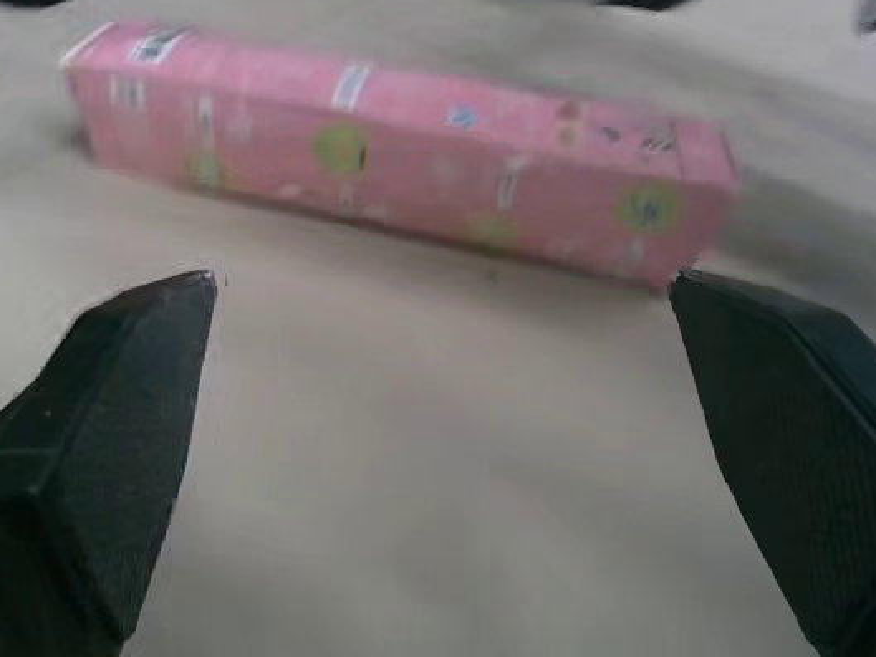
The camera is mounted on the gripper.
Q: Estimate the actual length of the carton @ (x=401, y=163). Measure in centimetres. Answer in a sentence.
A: Along its longest axis, the carton @ (x=401, y=163) measures 26.6 cm.
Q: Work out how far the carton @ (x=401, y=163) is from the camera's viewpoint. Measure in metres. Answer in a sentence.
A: The z-distance from the camera to the carton @ (x=401, y=163) is 0.255 m.
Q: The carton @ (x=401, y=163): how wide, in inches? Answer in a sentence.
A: The estimated width of the carton @ (x=401, y=163) is 2.6 in.
